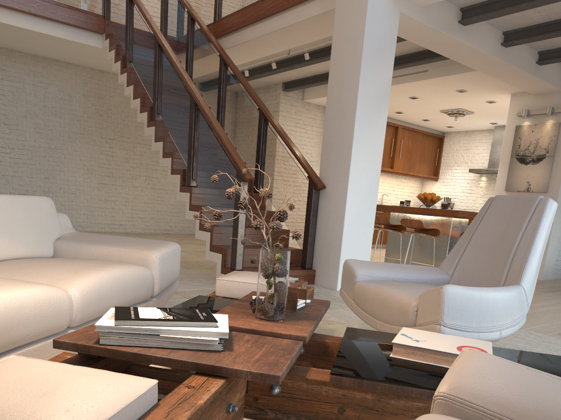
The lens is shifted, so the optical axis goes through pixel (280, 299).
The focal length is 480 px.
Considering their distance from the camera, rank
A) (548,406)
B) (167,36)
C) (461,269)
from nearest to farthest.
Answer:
(548,406) → (461,269) → (167,36)

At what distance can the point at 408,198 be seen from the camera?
11.9 meters

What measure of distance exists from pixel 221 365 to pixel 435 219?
5614 millimetres

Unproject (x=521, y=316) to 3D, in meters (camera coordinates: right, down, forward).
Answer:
(1.27, 0.09, 2.50)

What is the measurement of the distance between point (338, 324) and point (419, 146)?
29.2ft

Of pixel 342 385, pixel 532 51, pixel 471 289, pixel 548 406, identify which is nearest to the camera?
pixel 548 406

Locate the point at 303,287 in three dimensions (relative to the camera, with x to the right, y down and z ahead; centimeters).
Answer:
(11, -5, 222)

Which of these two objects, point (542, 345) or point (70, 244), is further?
point (542, 345)

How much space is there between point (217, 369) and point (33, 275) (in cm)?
137

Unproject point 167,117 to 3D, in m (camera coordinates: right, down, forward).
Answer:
(-1.33, -2.14, 5.62)

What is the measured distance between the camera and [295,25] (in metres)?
5.55

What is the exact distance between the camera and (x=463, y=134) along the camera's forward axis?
1114 cm

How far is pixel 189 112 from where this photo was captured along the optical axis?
5199 mm

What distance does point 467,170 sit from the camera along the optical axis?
11117 millimetres

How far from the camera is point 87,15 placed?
6.83m

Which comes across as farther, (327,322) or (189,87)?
(189,87)

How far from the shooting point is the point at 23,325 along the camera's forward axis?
1.84 m

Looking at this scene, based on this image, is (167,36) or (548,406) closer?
(548,406)

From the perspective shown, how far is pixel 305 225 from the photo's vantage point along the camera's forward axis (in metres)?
5.08

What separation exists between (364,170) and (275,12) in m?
2.51

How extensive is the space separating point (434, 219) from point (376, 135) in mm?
1988

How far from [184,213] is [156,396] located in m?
9.27

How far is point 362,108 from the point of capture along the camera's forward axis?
4.59 m
